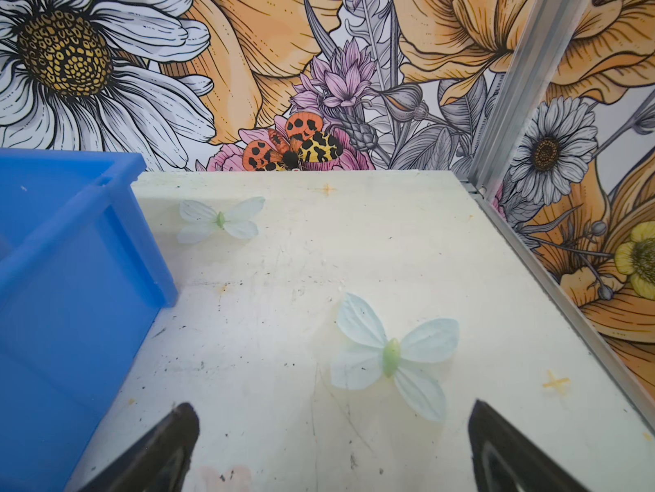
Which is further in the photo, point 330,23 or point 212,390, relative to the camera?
point 330,23

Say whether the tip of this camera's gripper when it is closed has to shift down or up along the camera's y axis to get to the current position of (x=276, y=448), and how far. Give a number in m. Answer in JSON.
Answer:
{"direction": "down", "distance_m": 0.065}

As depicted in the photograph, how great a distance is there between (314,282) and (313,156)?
23.7cm

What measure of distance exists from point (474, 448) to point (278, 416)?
0.14 m

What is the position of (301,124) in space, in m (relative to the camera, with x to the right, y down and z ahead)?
(-0.038, -0.162, 0.405)

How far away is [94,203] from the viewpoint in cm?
15.8

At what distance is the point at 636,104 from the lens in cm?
25.9

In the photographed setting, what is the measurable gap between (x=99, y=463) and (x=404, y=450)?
187mm

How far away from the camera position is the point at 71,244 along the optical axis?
148 mm

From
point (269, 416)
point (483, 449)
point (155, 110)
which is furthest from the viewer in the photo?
point (155, 110)

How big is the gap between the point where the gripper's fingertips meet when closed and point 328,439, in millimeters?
102

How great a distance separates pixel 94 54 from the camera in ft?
1.11

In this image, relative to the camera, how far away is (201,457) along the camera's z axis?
0.539 ft

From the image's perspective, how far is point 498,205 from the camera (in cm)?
45.0

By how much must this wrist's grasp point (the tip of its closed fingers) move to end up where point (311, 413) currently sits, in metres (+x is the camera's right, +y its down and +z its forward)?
(-0.012, 0.053, 0.092)

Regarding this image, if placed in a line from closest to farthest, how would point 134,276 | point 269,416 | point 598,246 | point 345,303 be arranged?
1. point 269,416
2. point 134,276
3. point 345,303
4. point 598,246

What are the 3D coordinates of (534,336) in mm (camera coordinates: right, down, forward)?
(179, 73, 231)

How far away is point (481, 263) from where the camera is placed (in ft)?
0.96

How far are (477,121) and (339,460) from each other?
45.1 centimetres

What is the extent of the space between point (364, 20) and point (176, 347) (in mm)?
383

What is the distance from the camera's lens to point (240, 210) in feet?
1.14

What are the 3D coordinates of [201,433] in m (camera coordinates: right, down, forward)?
(-0.081, 0.114, 0.174)

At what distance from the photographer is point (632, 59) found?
0.26m

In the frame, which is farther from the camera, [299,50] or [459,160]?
[459,160]

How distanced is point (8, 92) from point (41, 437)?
0.43 metres

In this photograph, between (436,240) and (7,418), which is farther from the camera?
(436,240)

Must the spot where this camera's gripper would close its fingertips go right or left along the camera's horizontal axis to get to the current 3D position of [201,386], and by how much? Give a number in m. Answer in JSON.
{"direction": "left", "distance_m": 0.091}
